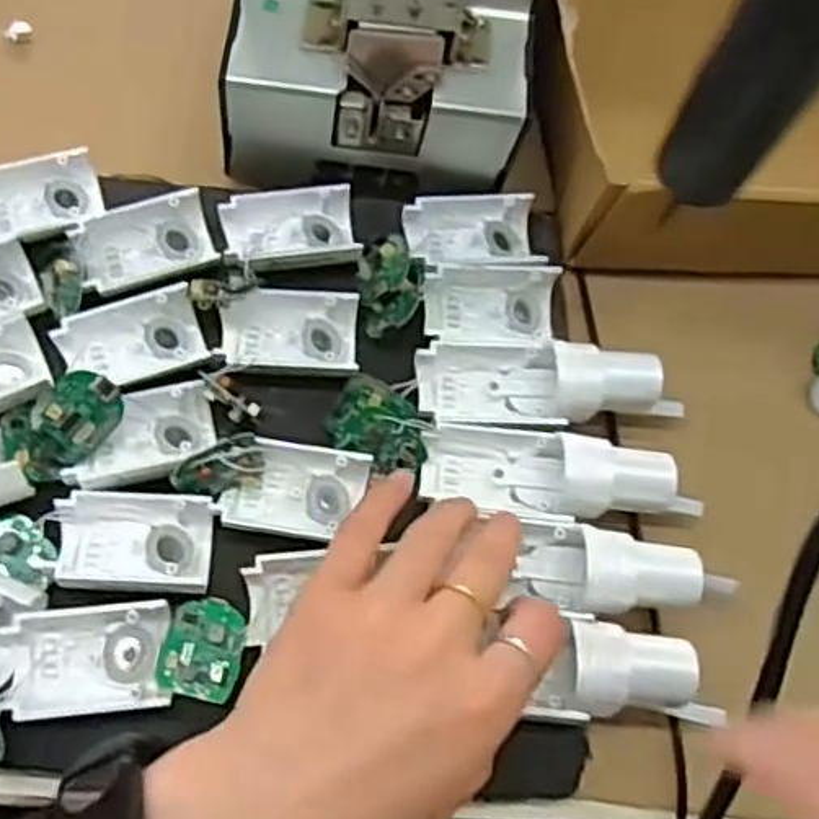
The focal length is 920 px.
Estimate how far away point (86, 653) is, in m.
0.314
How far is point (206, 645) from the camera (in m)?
0.332
